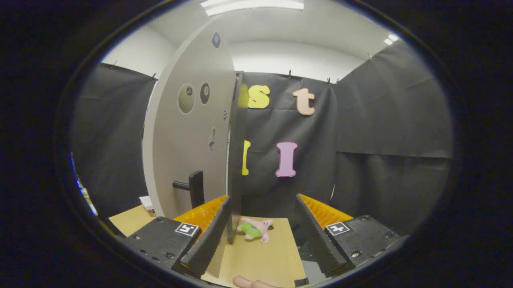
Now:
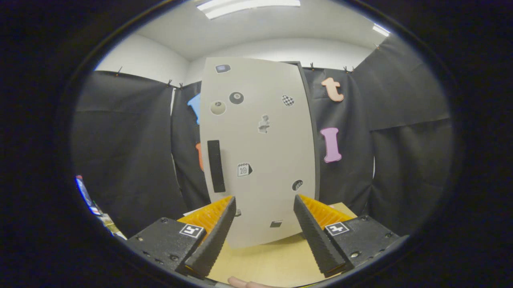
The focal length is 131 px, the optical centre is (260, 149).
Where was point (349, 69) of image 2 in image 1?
[333, 80]
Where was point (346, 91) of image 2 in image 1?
[320, 105]
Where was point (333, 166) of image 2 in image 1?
[286, 181]
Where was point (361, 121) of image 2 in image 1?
[329, 138]
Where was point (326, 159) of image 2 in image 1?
[277, 173]
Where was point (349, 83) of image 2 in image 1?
[327, 97]
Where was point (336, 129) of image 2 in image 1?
[294, 145]
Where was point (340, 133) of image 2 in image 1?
[300, 149]
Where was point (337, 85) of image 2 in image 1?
[311, 97]
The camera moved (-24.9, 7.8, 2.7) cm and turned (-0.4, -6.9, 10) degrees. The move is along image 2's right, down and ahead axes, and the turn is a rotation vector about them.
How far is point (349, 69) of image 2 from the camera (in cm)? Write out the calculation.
Match in image 1: (333, 80)
Lens distortion: too large to triangulate
Estimated depth ≈ 90.7 cm
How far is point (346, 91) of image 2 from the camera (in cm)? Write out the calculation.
Match in image 1: (320, 105)
Lens distortion: too large to triangulate
Estimated depth ≈ 93.8 cm
